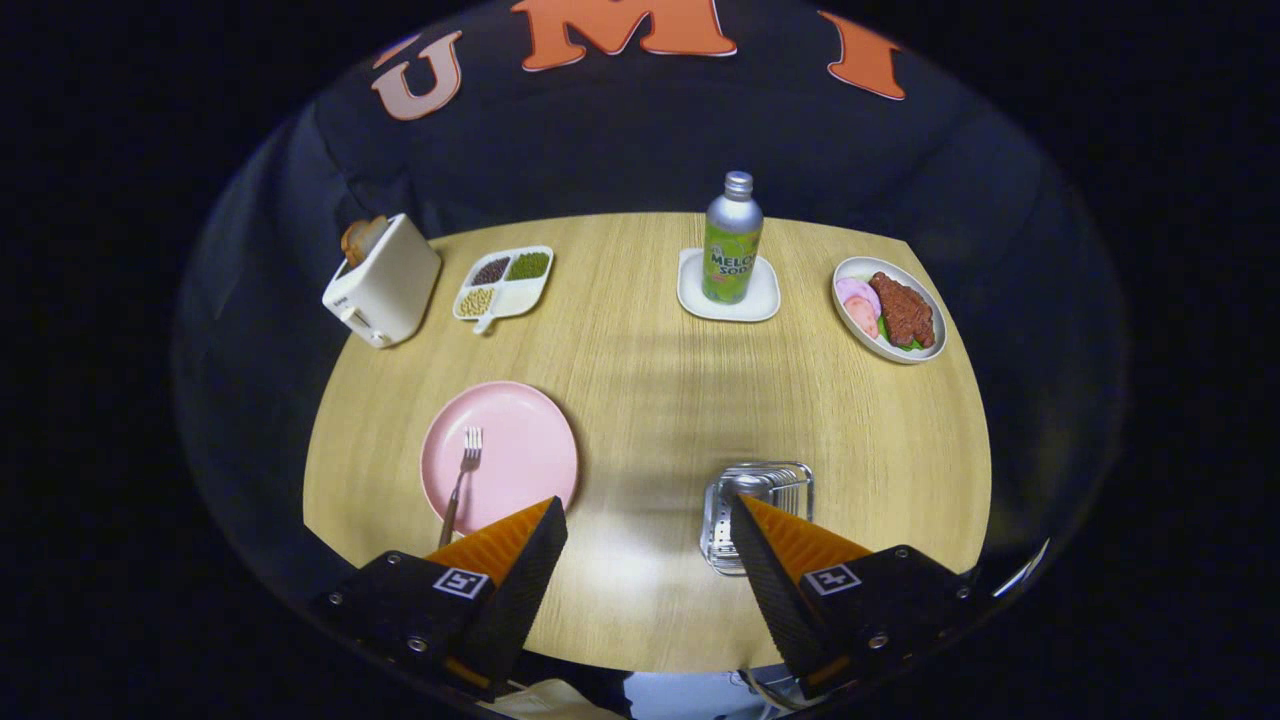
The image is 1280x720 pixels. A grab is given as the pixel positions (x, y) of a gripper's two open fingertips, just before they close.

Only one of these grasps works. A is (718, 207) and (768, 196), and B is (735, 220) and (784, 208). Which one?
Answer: A

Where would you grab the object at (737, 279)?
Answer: [[707, 194], [766, 200]]

